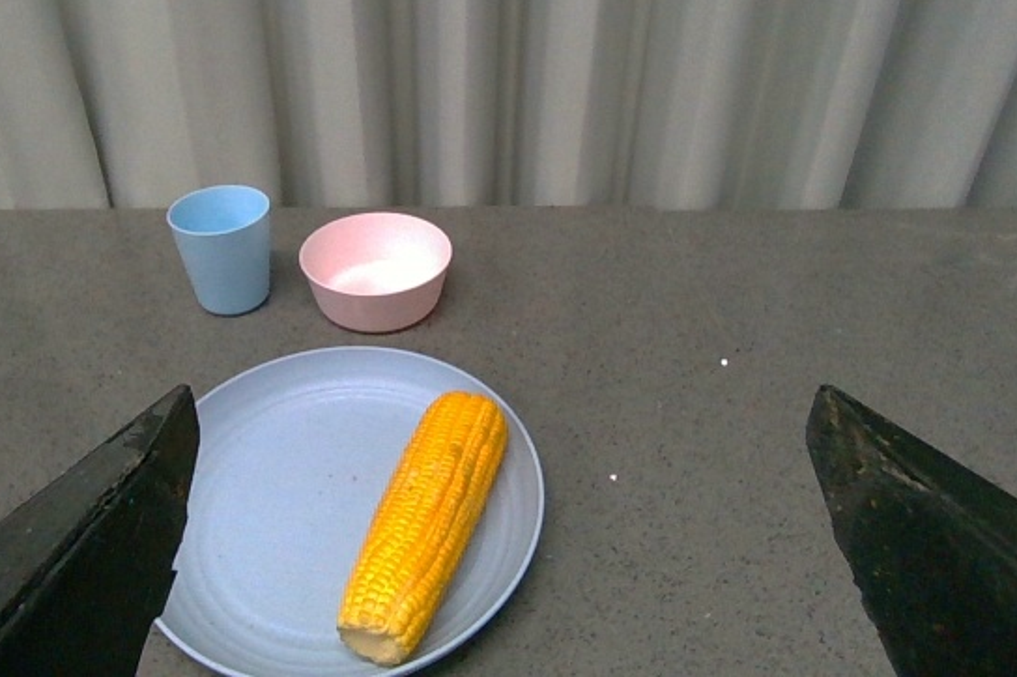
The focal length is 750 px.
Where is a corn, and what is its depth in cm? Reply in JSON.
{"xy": [427, 520], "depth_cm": 36.2}
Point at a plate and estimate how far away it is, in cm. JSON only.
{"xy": [275, 490], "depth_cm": 42.9}
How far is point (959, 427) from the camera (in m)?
0.475
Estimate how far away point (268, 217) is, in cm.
57.0
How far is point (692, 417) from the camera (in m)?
0.483
